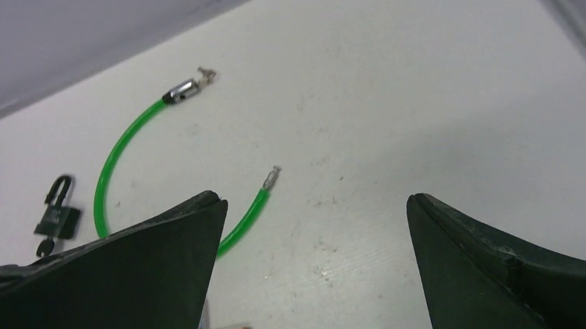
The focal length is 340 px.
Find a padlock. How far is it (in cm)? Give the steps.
Pixel: (55, 226)
Edges: (44, 213), (76, 223)
Size in pixels = √((76 − 44)² + (223 − 213)²) = 34 px
Physical size ≈ 5.2 cm
Distance from the camera = focal length × physical size / size in pixels = 340 × 5.2 / 34 = 52.0 cm
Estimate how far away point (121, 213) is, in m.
0.500
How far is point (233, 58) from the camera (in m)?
0.543
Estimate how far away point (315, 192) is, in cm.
42.3
